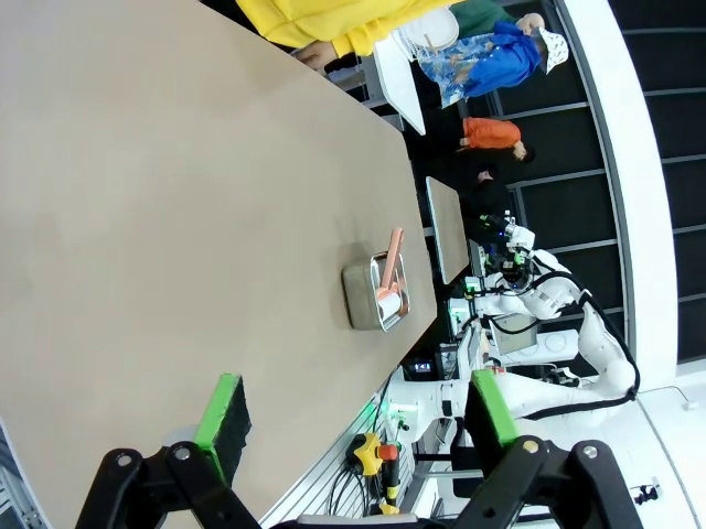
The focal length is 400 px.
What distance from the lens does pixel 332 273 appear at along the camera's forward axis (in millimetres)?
612

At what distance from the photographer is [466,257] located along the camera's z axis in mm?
2890

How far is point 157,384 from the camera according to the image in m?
0.288

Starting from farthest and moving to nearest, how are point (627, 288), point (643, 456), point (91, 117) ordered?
point (627, 288)
point (643, 456)
point (91, 117)

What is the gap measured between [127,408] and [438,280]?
1937 millimetres

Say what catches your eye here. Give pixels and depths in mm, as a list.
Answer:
- table (167,222): 327 mm
- pan (375,291): 608 mm

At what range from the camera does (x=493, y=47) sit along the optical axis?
177.5cm

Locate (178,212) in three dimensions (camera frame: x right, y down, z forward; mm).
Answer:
(-159, -53, 341)

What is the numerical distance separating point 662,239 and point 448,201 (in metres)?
2.121

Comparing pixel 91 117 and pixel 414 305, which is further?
pixel 414 305

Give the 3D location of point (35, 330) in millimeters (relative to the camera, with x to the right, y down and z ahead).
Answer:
(-205, 39, 200)

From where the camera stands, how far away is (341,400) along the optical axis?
571 millimetres

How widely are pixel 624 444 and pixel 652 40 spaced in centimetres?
367.5

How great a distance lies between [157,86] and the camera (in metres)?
0.324

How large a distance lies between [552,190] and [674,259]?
133.6 centimetres

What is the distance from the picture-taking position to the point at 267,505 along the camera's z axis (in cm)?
37.5

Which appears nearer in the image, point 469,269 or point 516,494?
point 516,494

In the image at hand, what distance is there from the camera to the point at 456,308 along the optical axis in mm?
2196
